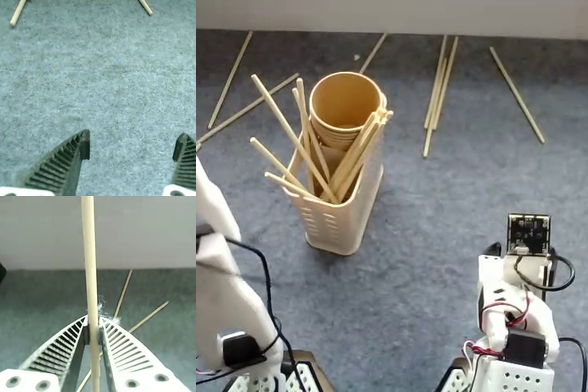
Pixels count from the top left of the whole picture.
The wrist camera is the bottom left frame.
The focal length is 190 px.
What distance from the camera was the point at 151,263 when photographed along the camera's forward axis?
1.601 feet

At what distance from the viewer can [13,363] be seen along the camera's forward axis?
0.400 m

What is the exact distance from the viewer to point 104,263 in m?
0.508

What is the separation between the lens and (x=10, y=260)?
54.5cm

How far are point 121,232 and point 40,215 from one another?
180 millimetres

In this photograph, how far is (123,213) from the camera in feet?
1.219

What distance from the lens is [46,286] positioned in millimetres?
514

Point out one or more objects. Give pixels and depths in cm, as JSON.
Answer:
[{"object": "pale wall", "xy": [150, 229], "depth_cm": 39.5}]

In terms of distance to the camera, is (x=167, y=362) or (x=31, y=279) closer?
(x=167, y=362)

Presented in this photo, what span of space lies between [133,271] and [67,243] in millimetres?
185

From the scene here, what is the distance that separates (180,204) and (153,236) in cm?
8.4

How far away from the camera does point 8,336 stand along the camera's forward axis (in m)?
0.440

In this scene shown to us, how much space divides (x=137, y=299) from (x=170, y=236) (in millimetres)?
157

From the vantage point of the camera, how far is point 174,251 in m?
0.443

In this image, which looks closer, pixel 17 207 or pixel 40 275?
pixel 17 207

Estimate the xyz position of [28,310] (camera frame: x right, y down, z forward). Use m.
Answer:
(-0.178, 0.041, 0.475)

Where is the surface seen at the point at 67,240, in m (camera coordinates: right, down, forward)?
(-0.074, -0.131, 0.452)
